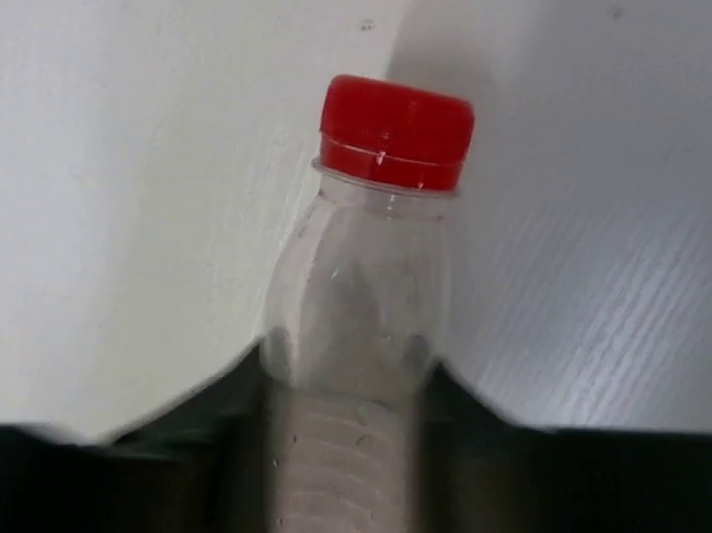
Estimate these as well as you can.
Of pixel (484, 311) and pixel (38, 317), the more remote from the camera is pixel (38, 317).
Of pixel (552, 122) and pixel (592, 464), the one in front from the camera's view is pixel (592, 464).
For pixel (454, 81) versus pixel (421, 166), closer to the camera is pixel (421, 166).
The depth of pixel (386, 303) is 0.119m.
